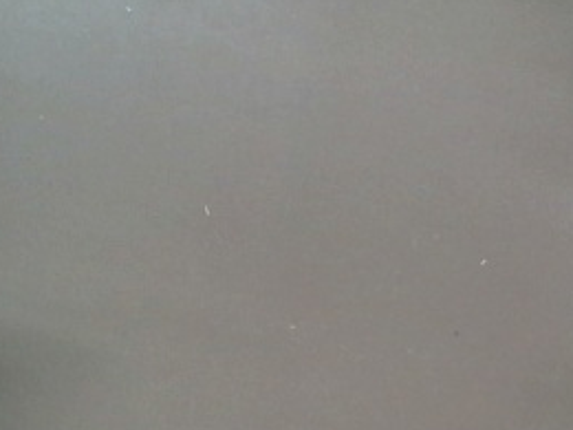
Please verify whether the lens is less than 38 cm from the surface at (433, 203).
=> No
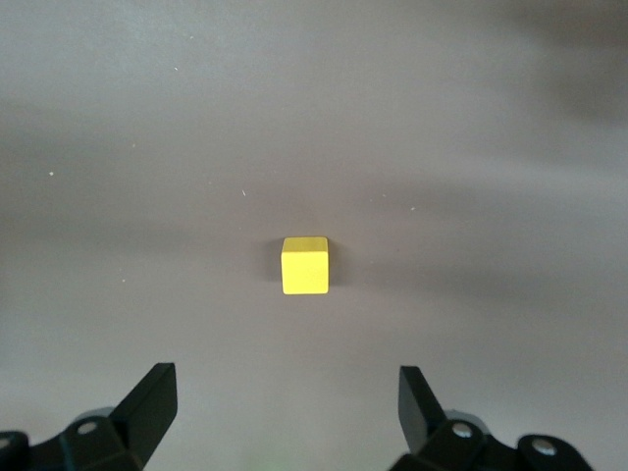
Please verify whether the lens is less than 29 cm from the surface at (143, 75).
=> No
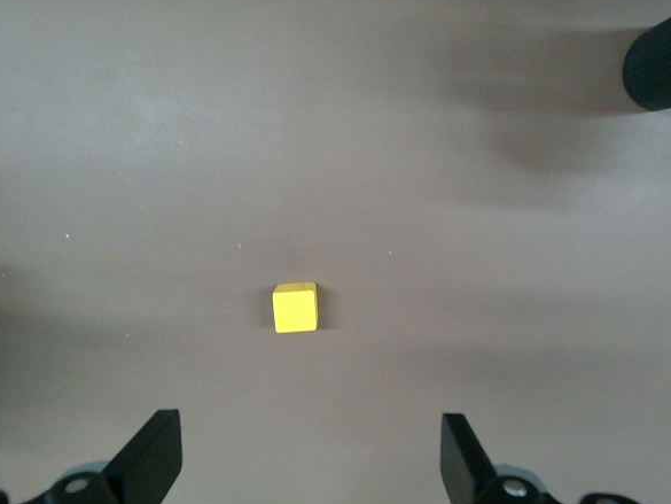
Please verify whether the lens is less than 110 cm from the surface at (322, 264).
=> Yes
